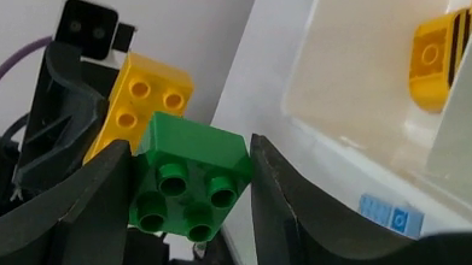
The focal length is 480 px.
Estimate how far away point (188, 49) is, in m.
0.751
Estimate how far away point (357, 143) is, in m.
0.260
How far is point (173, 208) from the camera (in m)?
0.139
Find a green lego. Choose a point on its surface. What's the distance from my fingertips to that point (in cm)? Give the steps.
Where the fingertips would meet: at (192, 147), depth ≈ 14.9 cm
Green lego: at (194, 166), depth ≈ 13.2 cm
Forward = object depth - fingertip depth = 13.2 - 14.9 = -1.7 cm
Right of the fingertips ≈ 0.1 cm
Down from the fingertips ≈ 0.3 cm
Distance = √(forward² + right² + down²) = √((-1.7)² + 0.1² + 0.3²) = 1.7 cm
